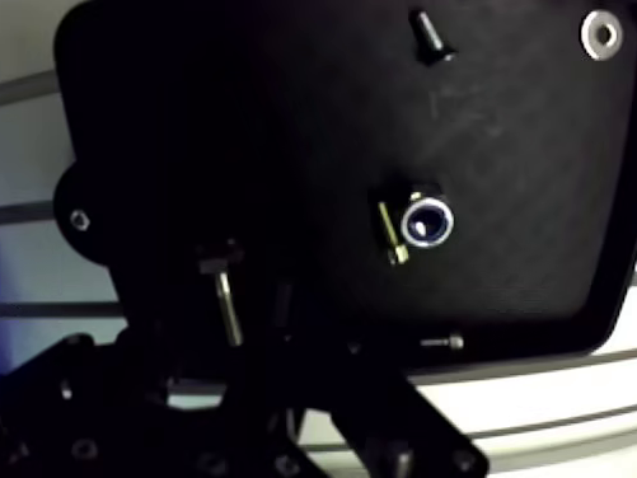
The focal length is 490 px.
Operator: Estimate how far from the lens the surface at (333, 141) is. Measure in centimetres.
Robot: 15.6
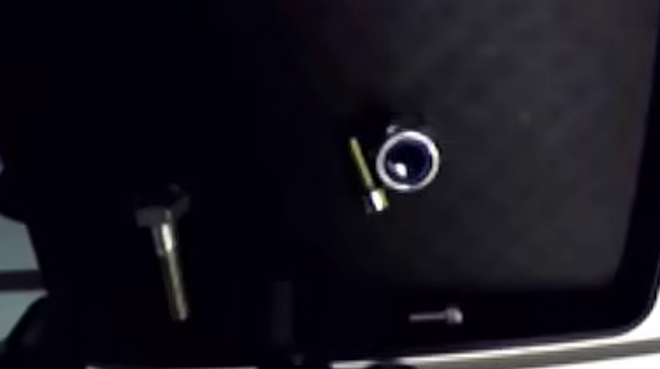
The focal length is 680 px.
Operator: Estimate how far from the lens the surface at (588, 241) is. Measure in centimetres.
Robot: 21.3
